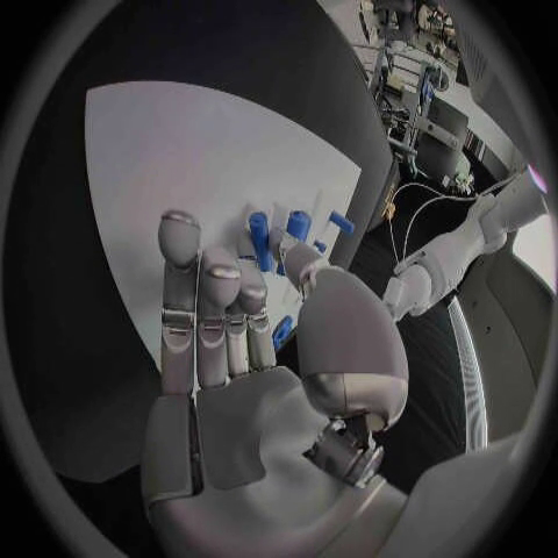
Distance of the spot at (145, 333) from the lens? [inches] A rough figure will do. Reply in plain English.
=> It's roughly 4 in from the lens.
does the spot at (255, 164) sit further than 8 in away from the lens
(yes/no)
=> no
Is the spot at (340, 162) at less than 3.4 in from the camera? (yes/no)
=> no
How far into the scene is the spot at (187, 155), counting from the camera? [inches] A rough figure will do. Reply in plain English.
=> 3 in, roughly.
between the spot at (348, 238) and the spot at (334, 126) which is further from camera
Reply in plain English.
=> The spot at (348, 238) is the more distant one.
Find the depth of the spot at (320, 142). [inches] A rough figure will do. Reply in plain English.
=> Estimated at 6 in.
